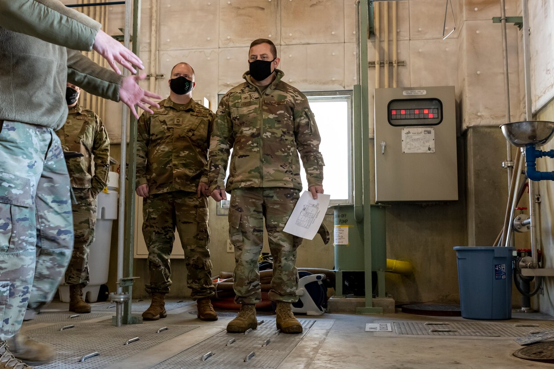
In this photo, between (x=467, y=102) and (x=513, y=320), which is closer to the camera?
(x=513, y=320)

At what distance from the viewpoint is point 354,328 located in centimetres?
421

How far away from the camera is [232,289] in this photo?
18.4 ft

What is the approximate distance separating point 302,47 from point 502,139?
205cm

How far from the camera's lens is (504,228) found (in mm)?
5341

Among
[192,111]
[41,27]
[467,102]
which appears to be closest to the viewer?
[41,27]

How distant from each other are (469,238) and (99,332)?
11.6 feet

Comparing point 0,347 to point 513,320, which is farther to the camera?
point 513,320

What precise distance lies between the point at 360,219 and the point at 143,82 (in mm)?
2667

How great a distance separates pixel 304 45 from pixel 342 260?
223 cm

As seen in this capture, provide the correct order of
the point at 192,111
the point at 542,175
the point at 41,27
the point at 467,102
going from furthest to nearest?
the point at 467,102
the point at 192,111
the point at 542,175
the point at 41,27

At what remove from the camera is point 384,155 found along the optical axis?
6.07m

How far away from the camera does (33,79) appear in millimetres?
2236

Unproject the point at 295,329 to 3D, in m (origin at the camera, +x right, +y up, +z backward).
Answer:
(0.10, -0.80, -3.85)

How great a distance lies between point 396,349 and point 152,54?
4395mm

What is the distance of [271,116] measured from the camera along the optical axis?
13.4 feet

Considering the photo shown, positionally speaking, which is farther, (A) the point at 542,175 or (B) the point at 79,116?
(B) the point at 79,116

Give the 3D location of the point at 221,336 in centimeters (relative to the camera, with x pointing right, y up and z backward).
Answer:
(-30, -81, -370)

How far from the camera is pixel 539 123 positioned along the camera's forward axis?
13.1 ft

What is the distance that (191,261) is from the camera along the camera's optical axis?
4636mm

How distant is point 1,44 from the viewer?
2184mm

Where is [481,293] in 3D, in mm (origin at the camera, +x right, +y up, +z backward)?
(1441, -765, -4909)

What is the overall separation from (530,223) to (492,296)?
0.71 m
